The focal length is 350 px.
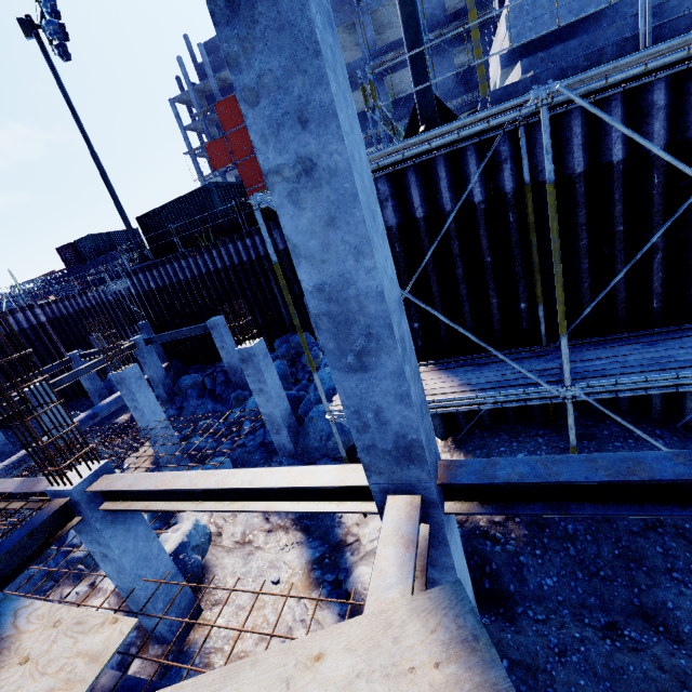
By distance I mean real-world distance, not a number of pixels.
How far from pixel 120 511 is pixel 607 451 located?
8226mm

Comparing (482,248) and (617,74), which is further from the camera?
(482,248)

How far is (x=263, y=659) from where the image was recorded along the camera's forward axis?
7.39 ft

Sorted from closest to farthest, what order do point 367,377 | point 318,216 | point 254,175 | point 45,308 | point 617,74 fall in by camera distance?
point 318,216 → point 367,377 → point 617,74 → point 45,308 → point 254,175

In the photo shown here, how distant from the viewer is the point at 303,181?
2320 millimetres

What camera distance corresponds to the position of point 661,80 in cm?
479

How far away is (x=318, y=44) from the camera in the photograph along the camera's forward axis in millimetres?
1995

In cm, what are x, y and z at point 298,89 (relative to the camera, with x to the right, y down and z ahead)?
(-29, -157, 211)

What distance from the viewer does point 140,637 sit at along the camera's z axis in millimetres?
6480

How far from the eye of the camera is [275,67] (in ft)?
6.89

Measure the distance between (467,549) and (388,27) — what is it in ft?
120

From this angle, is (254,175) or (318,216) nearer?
(318,216)

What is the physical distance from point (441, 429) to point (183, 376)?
49.3 feet

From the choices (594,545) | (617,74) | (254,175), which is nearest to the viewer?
(617,74)

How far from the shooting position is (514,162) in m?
5.66

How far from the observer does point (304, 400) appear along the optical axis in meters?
12.6

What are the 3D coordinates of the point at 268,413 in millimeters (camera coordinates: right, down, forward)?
(-2238, 1956, 10016)

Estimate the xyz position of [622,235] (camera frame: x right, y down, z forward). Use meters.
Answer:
(4.48, -1.80, 5.61)

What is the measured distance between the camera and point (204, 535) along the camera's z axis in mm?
7656

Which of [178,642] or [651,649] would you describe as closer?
[651,649]

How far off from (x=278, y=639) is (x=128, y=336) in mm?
32396

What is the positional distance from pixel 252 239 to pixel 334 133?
15.1 metres

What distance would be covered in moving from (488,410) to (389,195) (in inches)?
192
